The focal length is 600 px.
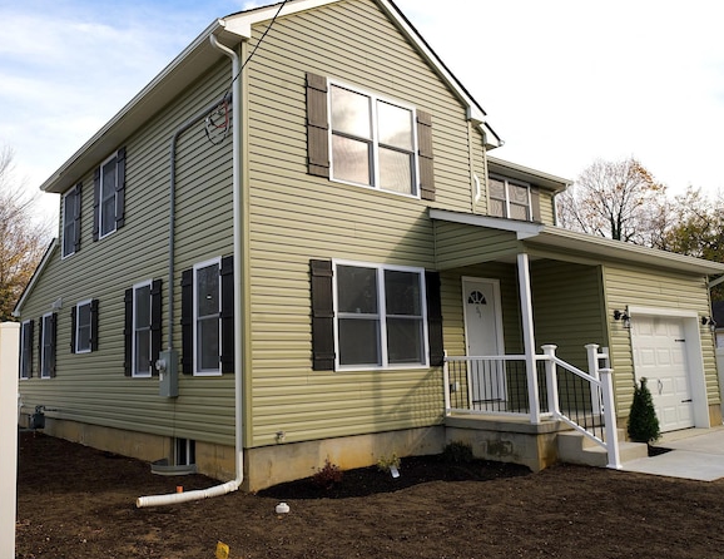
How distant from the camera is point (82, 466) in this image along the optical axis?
8.98 metres

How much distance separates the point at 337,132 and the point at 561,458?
5489 mm

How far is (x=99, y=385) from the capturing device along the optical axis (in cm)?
1137

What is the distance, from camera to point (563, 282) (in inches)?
395

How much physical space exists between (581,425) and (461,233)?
128 inches

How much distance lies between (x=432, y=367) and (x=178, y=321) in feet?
12.7

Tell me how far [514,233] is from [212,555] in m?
5.41

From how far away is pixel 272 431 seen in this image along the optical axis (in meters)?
7.31

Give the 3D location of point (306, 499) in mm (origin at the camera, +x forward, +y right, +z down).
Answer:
(6660, -619, 2439)

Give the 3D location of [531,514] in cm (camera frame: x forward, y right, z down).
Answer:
(578, 164, 227)

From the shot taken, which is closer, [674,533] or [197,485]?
[674,533]

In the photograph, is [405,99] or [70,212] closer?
[405,99]

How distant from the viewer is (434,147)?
10144 millimetres

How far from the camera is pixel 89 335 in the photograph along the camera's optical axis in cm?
1217

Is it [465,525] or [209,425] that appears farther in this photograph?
[209,425]

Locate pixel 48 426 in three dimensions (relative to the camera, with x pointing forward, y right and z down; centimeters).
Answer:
(1406, -732, 343)

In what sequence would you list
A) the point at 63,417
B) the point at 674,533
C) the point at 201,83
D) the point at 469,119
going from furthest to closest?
1. the point at 63,417
2. the point at 469,119
3. the point at 201,83
4. the point at 674,533

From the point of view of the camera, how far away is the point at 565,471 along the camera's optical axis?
24.6 ft

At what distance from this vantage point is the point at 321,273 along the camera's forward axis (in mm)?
8114

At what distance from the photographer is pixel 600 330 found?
30.9 feet

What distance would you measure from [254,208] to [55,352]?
8.67m

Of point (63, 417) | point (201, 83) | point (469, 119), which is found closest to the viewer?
point (201, 83)

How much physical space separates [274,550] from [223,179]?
4854 mm
